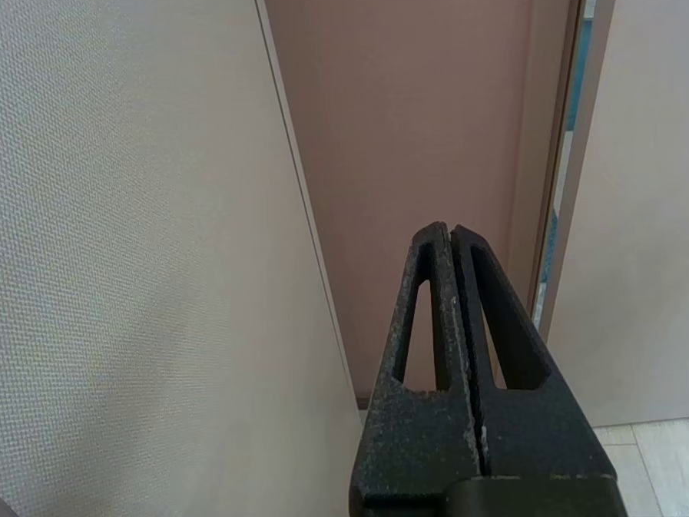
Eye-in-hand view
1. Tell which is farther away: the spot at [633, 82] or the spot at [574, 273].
the spot at [574, 273]
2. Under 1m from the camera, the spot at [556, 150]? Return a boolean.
true
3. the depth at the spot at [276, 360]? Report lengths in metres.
roughly 0.410m
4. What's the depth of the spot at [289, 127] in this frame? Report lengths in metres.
roughly 0.482m
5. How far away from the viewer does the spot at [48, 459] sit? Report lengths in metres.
roughly 0.186m
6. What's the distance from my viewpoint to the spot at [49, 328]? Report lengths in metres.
roughly 0.185m
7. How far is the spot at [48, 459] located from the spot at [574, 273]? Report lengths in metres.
roughly 0.554m
